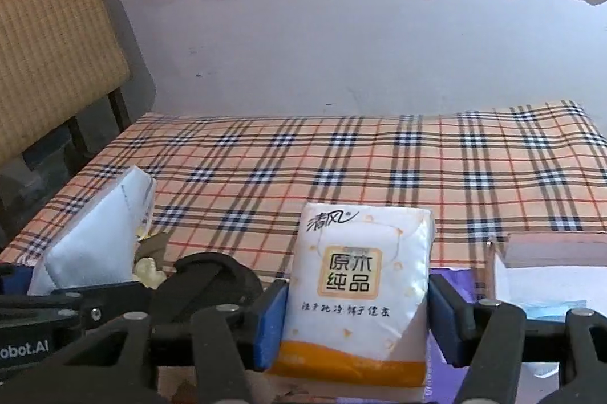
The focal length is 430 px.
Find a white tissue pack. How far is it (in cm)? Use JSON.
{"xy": [354, 322], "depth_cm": 12.2}
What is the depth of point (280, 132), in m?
0.696
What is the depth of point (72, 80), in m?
0.906
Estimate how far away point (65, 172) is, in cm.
152.1
